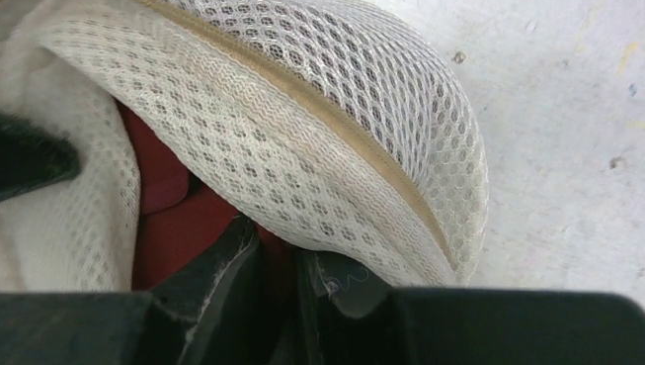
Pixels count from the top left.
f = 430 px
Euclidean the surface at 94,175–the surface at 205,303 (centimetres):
10.5
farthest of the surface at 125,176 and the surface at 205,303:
surface at 125,176
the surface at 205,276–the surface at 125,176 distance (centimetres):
8.1
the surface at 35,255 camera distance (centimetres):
14.8
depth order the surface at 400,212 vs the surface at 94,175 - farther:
surface at 94,175
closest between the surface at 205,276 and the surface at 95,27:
surface at 205,276
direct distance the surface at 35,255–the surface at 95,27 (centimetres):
9.1
